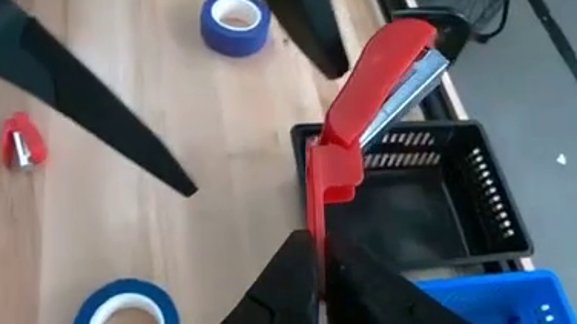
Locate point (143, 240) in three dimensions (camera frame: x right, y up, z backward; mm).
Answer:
(-101, -55, -342)

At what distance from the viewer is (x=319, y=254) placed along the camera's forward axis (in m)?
0.10

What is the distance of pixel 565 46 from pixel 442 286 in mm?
2009

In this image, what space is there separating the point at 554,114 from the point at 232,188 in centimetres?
170.4

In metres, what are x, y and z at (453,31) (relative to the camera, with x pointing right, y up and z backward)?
(0.160, 0.127, -0.488)

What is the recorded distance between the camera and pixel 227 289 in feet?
1.10

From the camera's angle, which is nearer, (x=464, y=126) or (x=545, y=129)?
(x=464, y=126)

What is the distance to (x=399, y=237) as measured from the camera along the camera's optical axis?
38.2 cm

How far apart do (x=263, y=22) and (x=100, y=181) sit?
0.656 ft

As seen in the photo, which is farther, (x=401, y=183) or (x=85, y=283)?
(x=401, y=183)

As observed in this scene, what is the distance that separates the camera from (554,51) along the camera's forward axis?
6.391 ft

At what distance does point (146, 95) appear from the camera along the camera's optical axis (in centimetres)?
40.7

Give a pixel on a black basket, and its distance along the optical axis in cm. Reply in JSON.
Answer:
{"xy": [438, 195], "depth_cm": 40.9}

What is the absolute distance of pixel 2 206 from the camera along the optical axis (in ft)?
1.10

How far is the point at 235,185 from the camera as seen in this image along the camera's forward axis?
1.247 feet

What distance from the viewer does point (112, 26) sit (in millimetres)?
438

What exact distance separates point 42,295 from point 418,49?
0.29 meters

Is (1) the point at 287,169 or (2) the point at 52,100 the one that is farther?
(1) the point at 287,169
